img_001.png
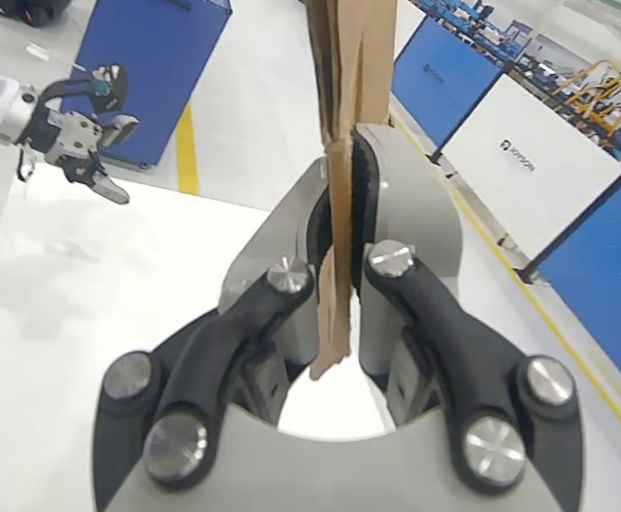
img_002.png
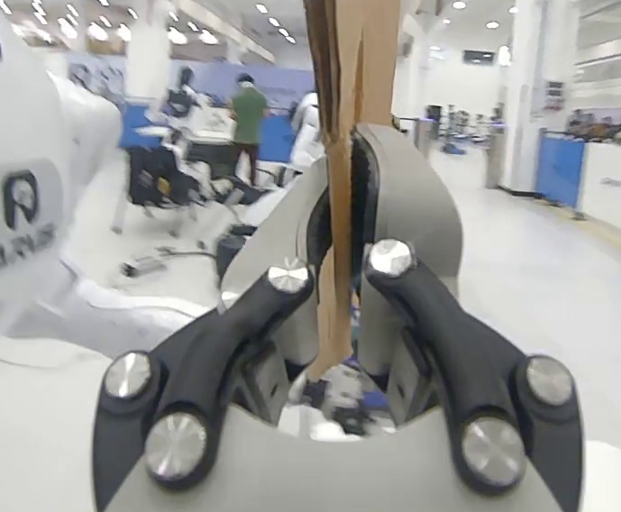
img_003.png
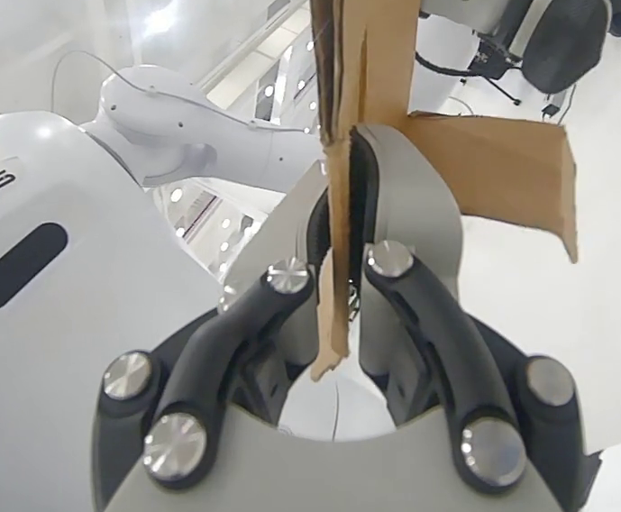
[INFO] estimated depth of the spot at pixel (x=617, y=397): 1.29 metres
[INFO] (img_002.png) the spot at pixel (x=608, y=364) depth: 2.46 metres
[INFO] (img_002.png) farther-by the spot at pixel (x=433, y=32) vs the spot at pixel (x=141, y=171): 2.29 metres
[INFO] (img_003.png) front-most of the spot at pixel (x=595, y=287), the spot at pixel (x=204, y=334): The spot at pixel (x=204, y=334)
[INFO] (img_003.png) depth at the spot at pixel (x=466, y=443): 0.06 metres
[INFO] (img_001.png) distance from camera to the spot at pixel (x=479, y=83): 4.04 metres
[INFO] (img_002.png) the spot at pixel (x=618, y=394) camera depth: 2.21 metres
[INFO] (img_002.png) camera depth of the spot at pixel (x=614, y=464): 0.82 metres
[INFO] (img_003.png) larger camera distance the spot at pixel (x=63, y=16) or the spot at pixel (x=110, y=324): The spot at pixel (x=63, y=16)
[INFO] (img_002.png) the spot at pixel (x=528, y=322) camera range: 2.87 metres
